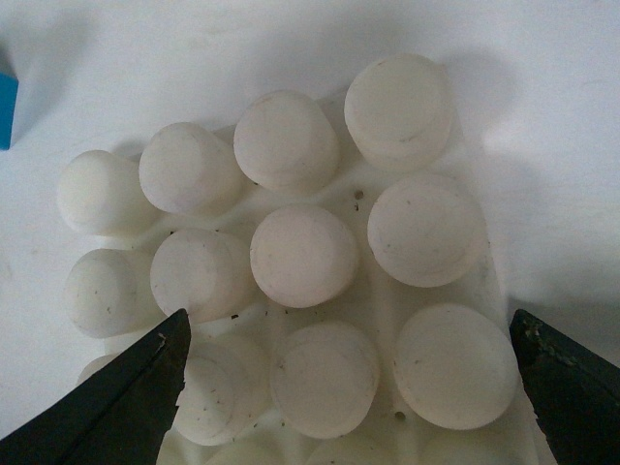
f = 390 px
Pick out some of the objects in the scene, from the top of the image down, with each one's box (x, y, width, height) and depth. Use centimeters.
blue block: [0, 74, 18, 76], 16.8 cm
white silicone mold: [102, 94, 436, 371], 10.6 cm

